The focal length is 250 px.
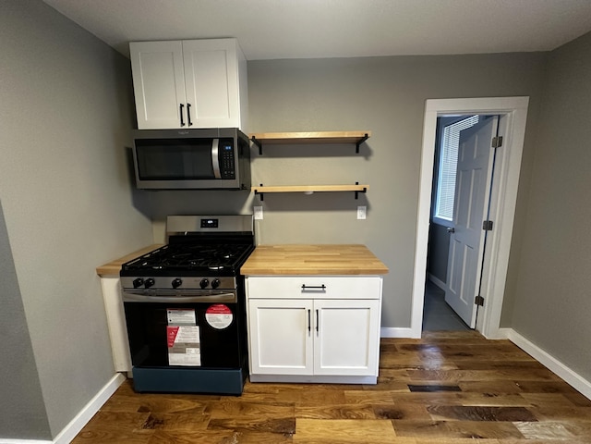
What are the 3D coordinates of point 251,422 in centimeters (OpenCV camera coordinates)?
(-27, 121, 151)

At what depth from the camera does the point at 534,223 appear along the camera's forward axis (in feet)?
6.76

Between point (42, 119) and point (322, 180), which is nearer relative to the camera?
point (42, 119)

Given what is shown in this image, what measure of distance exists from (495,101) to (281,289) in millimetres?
2211

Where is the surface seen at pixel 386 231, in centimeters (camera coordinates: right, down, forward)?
(80, 9, 221)

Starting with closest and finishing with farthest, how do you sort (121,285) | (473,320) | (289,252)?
(121,285) < (289,252) < (473,320)

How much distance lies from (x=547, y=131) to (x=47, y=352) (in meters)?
3.60

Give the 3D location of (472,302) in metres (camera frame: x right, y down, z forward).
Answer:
(1.71, 0.77, 2.43)

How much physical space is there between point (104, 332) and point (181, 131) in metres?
1.47

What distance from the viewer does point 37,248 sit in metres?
1.27

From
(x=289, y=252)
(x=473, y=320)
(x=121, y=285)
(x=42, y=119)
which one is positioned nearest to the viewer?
(x=42, y=119)

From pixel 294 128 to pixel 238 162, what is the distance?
0.64m

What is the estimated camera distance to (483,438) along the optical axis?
1401mm

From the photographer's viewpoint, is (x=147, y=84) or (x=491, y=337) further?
(x=491, y=337)

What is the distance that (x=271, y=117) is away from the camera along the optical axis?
2.08 m

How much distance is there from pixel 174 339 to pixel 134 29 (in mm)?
2016

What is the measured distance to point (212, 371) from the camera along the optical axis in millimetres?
1675

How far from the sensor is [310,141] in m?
2.06

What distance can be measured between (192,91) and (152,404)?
7.01 feet

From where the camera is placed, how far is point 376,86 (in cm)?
202

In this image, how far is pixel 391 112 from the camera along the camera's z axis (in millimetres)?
2053

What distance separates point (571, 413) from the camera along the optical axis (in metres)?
1.55
